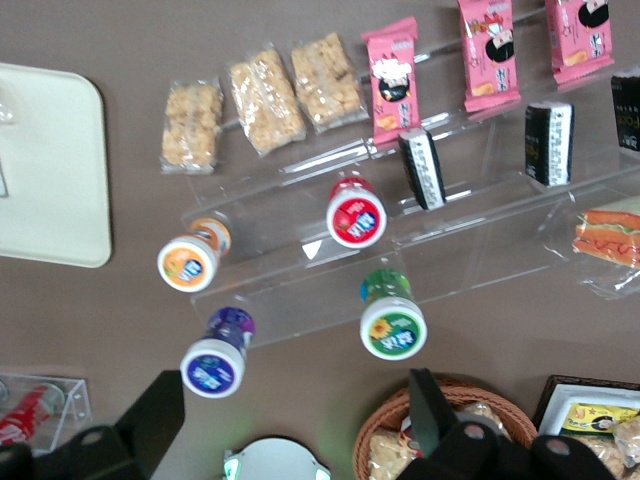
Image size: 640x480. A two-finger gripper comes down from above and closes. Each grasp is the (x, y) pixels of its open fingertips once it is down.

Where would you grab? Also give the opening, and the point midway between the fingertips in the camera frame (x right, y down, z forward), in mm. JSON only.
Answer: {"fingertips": [[396, 176], [444, 158]], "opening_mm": 51, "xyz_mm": [98, -75, 392]}

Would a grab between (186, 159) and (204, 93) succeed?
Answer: No

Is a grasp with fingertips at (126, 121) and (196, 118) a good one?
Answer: No

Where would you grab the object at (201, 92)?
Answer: [[160, 124], [228, 130]]

